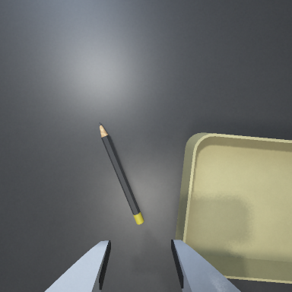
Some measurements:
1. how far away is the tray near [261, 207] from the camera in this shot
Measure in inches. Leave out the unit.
9.6
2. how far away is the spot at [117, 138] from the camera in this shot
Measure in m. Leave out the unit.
0.234
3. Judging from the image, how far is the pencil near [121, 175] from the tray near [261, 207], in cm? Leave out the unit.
18.5
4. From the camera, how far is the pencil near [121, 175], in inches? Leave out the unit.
9.0
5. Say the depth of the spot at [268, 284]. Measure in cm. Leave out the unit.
25.8
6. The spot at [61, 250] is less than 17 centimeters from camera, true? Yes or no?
no
